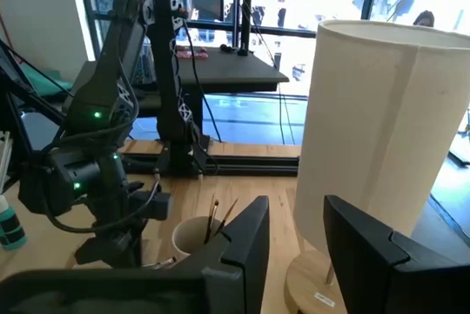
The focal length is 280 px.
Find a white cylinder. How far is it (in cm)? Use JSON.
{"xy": [397, 72], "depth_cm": 21.2}
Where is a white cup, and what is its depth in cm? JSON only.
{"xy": [191, 230], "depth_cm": 44.7}
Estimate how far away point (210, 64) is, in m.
1.185
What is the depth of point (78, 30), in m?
3.027
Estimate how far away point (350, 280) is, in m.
0.079
